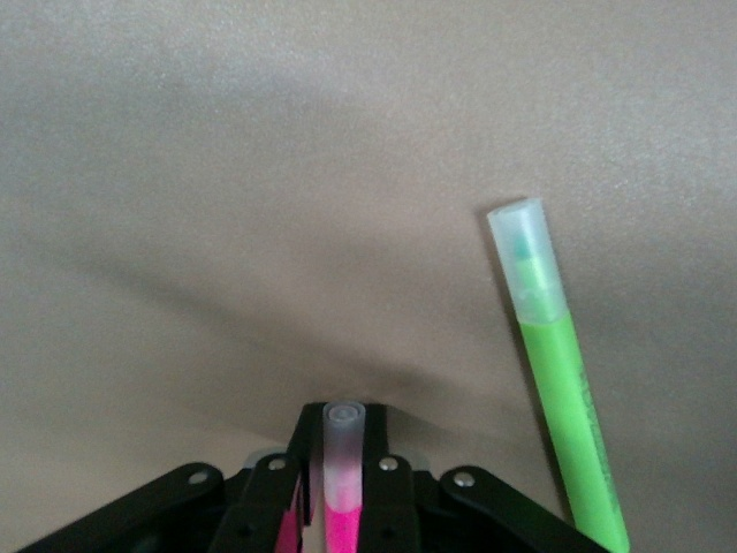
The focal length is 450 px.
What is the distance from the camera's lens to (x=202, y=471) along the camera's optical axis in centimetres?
11.2

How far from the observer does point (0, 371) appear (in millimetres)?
166

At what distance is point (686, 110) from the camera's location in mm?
125

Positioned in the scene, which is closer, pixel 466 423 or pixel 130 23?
pixel 130 23

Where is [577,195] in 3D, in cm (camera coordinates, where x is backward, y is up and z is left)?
(-13.3, 2.6, -6.2)

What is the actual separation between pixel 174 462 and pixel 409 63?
16.4 centimetres

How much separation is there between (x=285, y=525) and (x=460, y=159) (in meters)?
0.106

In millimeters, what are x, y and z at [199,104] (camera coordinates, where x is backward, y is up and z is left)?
(-135, 54, 52)

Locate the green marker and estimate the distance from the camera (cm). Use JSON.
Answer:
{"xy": [560, 391], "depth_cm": 14.0}

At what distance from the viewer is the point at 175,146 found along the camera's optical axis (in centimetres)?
13.9

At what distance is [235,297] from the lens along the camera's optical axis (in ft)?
0.495

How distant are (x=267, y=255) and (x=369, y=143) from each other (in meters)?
0.048

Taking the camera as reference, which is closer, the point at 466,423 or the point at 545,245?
the point at 545,245

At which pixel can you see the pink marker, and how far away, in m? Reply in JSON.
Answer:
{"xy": [342, 478], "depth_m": 0.154}

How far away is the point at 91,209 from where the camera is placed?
146mm

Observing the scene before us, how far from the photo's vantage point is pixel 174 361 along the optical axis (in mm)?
159

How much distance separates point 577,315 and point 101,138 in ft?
0.530

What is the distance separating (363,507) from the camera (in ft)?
0.310
